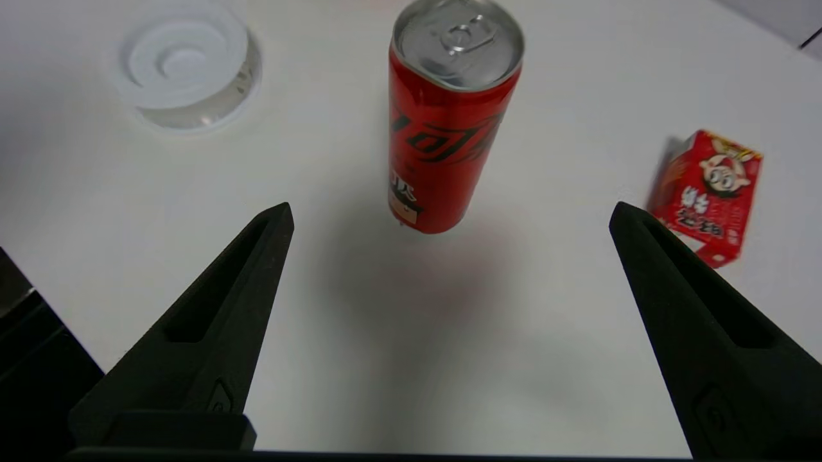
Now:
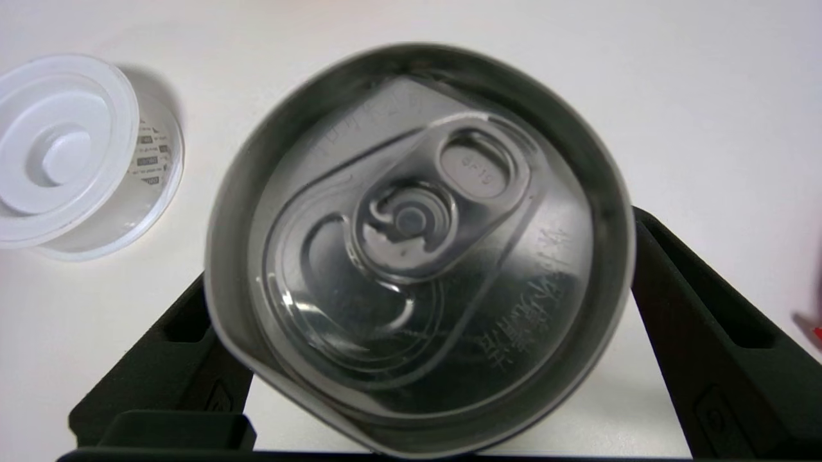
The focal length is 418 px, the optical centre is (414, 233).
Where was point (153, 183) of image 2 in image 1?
[241, 92]
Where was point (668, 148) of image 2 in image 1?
[579, 127]
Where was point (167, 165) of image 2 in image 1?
[250, 83]
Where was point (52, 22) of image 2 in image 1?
out of view
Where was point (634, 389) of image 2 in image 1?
[540, 256]
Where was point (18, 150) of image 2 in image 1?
[151, 52]
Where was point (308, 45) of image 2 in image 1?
[356, 28]
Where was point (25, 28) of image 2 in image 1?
out of view
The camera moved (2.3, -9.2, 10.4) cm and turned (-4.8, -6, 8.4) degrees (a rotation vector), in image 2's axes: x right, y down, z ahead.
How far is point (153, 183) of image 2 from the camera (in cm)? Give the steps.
In image 1: (241, 92)
Lens distortion: small
Corrected for the turn = (241, 92) rotated by (4.8, 6, -8.4) degrees = (265, 82)
Parallax in x = 265 - 153 = 112 px
Pixels from centre = 265 - 414 = -149 px
Depth = (focal length * move right - pixels from centre * move ahead) / parallax = (418 * 2.3 - (-149) * 10.4) / 112 = (961.4 - (-1549.6)) / 112 = 2511 / 112 = 22.4 cm
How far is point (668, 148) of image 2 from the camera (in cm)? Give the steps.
In image 1: (579, 127)
Lens distortion: small
Corrected for the turn = (579, 127) rotated by (4.8, 6, -8.4) degrees = (616, 54)
Parallax in y = 54 - 148 = -94 px
Pixels from centre = 54 - 233 = -179 px
Depth = (focal length * move down - pixels from centre * move ahead) / parallax = (418 * (-9.2) - (-179) * 10.4) / (-94) = (-3845.6 - (-1861.6)) / (-94) = -1984 / (-94) = 21.1 cm
